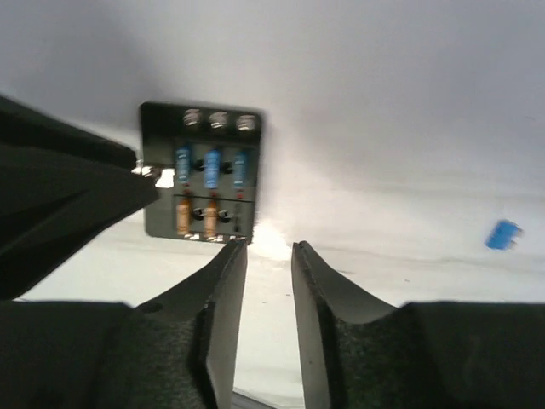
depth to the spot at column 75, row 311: 1.3 inches
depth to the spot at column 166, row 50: 6.9 inches
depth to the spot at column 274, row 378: 10.9 inches
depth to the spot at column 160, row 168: 7.9 inches
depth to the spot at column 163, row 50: 6.9 inches
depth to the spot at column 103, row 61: 7.0 inches
